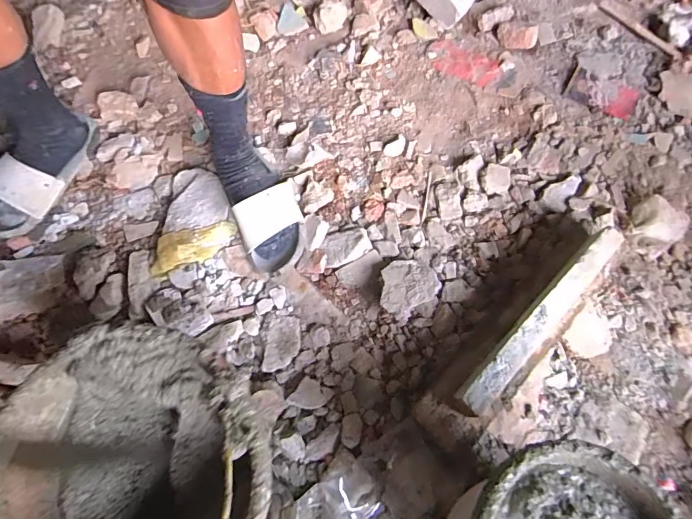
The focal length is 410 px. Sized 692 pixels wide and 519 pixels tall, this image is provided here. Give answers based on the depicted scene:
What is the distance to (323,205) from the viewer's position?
744 mm

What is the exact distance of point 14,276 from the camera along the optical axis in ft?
2.262

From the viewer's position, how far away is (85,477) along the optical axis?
482mm

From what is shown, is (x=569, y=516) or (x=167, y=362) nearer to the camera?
(x=569, y=516)

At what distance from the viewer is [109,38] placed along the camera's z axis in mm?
978

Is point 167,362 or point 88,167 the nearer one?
point 167,362

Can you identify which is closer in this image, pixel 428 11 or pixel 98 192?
pixel 98 192

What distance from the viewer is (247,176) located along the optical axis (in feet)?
2.242

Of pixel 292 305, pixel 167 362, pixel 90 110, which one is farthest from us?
pixel 90 110

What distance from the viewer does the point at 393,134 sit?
0.821 metres

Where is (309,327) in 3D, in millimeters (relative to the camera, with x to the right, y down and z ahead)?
(-56, 111, 670)

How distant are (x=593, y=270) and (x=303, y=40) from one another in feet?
2.574

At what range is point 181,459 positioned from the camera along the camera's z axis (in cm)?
50.0

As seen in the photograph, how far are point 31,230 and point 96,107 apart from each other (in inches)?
10.99

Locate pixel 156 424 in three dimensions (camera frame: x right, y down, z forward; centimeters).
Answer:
(-23.5, 20.7, 53.3)

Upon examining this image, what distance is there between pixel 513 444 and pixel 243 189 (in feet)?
1.897

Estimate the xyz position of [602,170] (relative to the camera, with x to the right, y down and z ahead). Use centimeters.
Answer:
(52.1, -18.1, 77.5)

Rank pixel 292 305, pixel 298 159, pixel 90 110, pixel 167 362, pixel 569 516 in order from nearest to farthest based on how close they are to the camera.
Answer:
1. pixel 569 516
2. pixel 167 362
3. pixel 292 305
4. pixel 298 159
5. pixel 90 110

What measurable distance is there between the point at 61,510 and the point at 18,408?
0.394 feet

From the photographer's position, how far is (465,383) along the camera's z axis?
0.535m

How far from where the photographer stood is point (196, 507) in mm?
474

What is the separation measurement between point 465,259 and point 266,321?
0.356m

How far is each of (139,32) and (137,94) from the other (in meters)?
0.192
